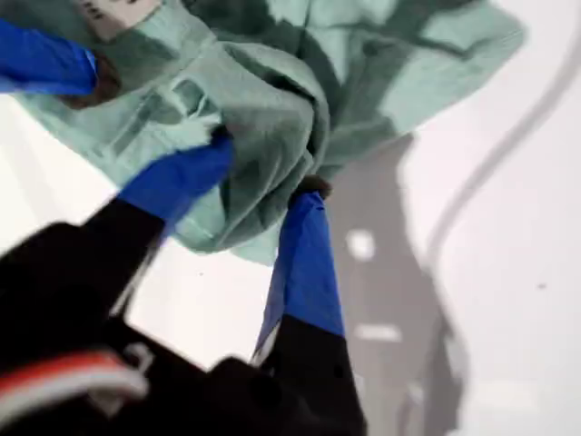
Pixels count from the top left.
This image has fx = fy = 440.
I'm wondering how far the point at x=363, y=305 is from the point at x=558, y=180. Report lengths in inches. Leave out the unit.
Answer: 5.0
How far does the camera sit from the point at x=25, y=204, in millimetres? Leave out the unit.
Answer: 362
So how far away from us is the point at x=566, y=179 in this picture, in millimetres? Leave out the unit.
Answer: 219
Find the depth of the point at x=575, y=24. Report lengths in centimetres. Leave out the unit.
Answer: 20.0
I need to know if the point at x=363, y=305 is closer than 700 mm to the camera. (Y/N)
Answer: Y
